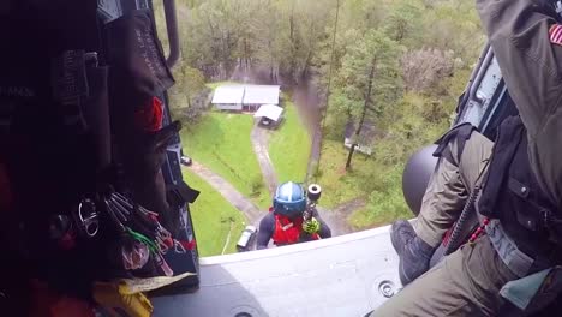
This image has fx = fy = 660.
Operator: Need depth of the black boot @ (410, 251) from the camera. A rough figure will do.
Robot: 244 centimeters
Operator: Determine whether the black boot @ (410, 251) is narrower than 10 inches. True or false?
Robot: true
